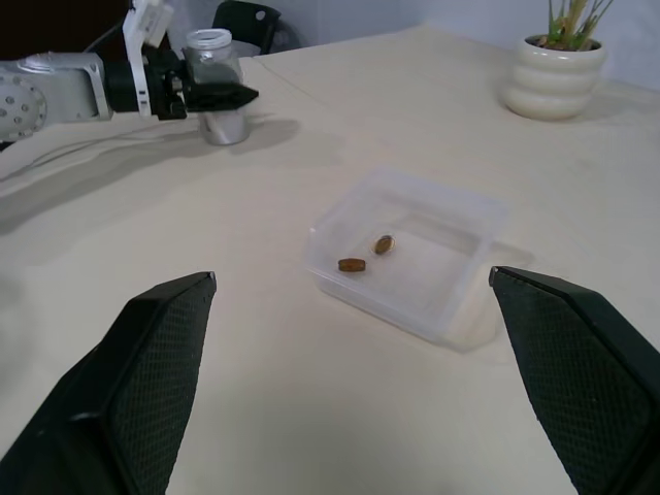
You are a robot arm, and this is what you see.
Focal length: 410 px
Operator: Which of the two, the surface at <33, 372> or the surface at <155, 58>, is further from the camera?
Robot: the surface at <155, 58>
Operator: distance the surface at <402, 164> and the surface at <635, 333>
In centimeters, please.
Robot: 36.8 cm
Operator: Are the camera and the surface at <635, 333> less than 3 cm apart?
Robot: no
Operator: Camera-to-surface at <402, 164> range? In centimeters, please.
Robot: 41.9 cm
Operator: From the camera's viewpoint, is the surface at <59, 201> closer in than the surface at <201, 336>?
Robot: no
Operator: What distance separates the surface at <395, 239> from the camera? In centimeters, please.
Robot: 32.6 cm
